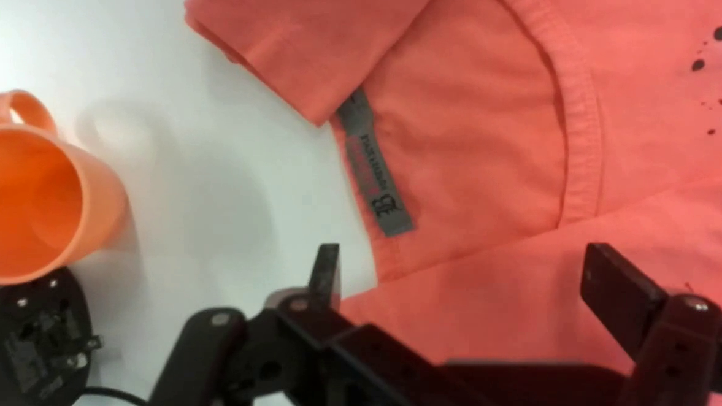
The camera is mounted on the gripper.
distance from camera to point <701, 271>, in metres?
The depth is 0.167 m.
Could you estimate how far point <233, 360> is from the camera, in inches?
It's 3.9 in away.
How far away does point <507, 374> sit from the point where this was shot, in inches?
Around 3.6 in.
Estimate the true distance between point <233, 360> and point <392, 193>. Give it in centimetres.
Around 9.8 cm.
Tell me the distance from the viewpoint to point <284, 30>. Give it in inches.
Its depth is about 6.7 in.
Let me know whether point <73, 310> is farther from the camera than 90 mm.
Yes
